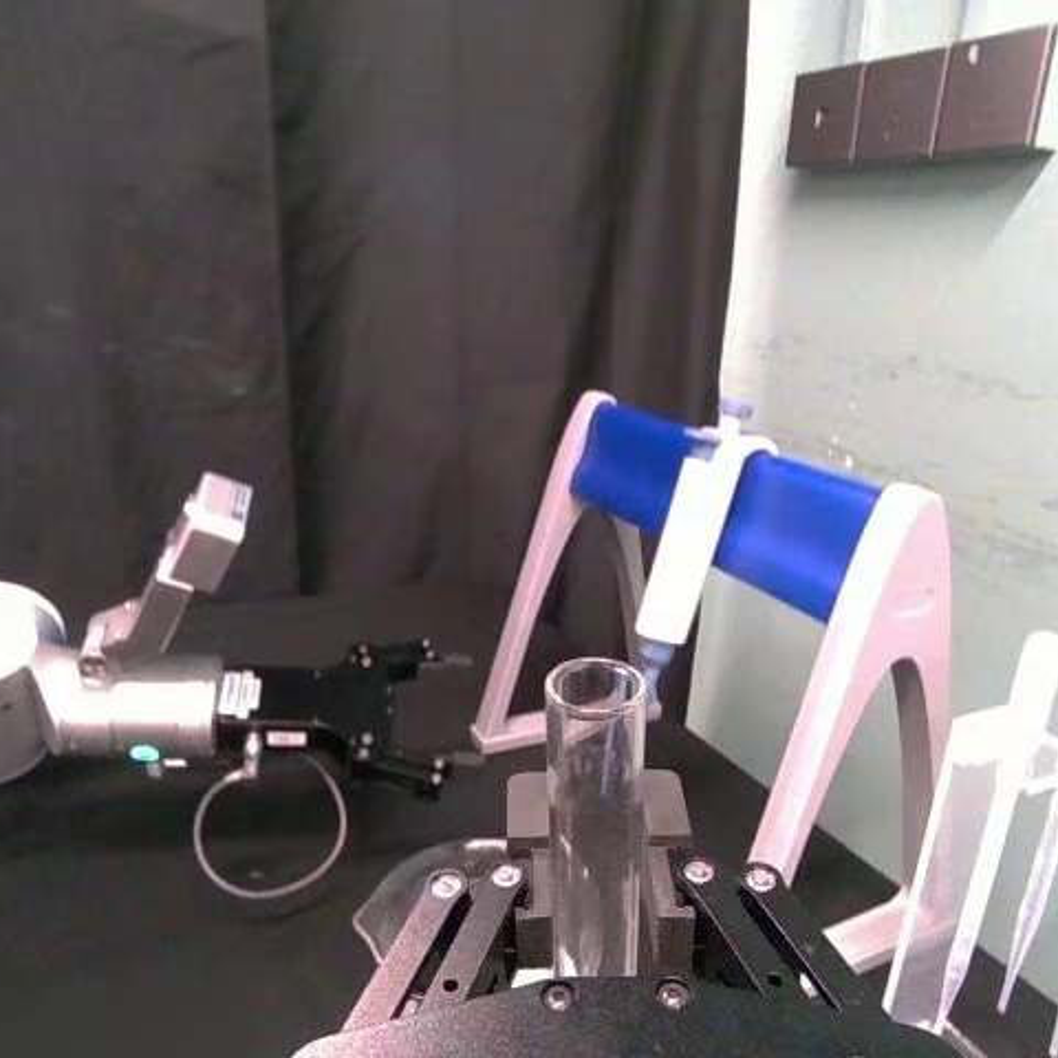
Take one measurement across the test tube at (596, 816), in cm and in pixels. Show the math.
Real size ≈ 1.6 cm
Opposite edges: (549, 818), (644, 815)
Apparent size = sqrt((644 - 549)^2 + (818 - 815)^2) = 95 px
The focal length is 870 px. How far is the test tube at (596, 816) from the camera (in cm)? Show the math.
Distance from the camera = focal length * real size / apparent size = 870 * 1.6 / 95 = 14.7 cm
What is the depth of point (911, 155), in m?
0.760
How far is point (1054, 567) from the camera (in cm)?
72.5
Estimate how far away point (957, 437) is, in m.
0.787
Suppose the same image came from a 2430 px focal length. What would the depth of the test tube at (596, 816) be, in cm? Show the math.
Distance from the camera = focal length * real size / apparent size = 2430 * 1.6 / 95 = 40.9 cm
